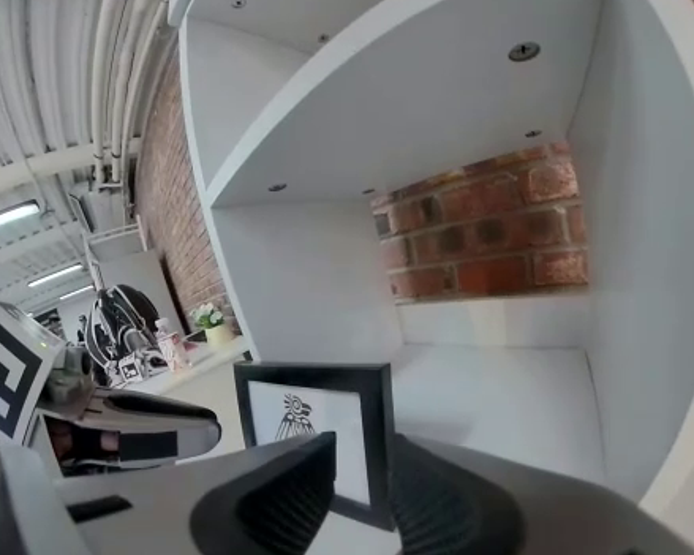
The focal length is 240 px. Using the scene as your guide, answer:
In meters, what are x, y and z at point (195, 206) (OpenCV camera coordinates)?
(-0.725, -0.357, 1.046)

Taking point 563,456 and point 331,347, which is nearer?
point 563,456

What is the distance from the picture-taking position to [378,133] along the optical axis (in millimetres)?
146

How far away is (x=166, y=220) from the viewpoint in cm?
146.9

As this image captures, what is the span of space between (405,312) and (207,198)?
294 mm

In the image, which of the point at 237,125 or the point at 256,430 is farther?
the point at 237,125

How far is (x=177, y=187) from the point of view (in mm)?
1176

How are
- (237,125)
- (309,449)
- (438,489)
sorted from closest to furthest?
(438,489), (309,449), (237,125)

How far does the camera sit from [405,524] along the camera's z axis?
6.5cm

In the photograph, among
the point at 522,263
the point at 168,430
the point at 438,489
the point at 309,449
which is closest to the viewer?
the point at 438,489

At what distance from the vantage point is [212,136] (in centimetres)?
19.4

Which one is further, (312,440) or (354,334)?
(354,334)

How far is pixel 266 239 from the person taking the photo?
8.78 inches

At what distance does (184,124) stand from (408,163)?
1.32 metres

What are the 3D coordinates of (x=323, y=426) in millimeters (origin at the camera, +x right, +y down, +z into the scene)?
(-17, 100, 142)

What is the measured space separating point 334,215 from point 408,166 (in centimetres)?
10.7

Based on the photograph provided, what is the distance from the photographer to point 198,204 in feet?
3.31

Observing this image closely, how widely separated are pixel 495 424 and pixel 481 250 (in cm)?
26.2

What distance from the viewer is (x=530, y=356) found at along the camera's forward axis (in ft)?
0.74

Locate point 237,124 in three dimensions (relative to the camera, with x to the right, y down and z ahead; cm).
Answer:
(-10.8, -15.6, 21.3)

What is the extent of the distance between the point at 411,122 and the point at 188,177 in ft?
4.15

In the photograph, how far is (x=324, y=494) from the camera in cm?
8.0

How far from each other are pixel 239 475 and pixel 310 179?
205 mm
